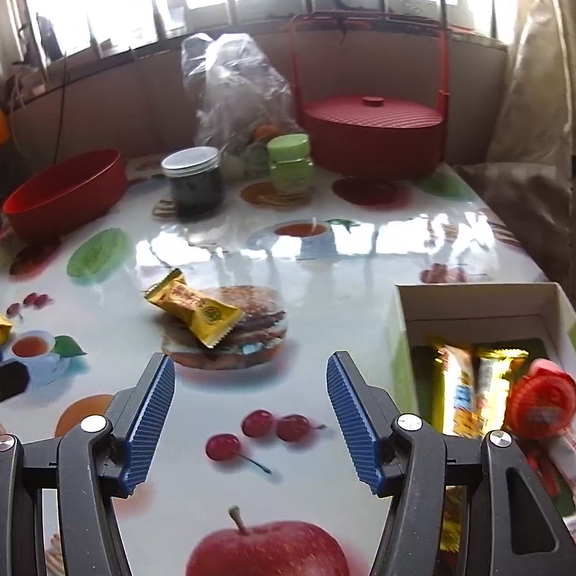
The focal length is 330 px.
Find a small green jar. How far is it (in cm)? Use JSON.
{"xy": [291, 167], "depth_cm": 36.0}
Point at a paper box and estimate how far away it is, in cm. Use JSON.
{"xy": [474, 314], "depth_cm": 19.6}
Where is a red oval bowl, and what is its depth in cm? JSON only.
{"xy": [77, 189], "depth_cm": 37.8}
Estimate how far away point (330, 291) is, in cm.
25.2
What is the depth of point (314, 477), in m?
0.15
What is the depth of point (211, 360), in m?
0.22
